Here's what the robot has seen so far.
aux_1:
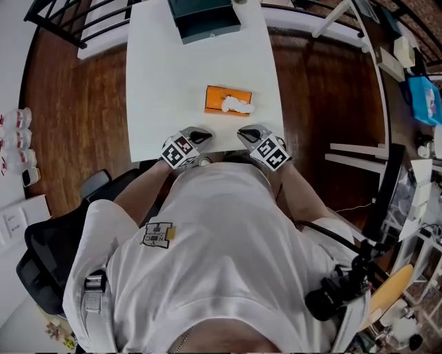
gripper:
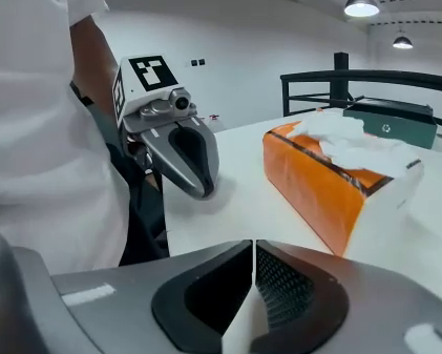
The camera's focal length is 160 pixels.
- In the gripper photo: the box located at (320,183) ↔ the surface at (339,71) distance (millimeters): 1277
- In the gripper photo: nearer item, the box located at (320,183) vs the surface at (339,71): box located at (320,183)
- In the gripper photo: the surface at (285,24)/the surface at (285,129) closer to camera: surface at (285,129)
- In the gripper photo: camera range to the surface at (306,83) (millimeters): 2568
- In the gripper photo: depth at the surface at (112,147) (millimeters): 886
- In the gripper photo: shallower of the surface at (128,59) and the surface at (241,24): surface at (128,59)
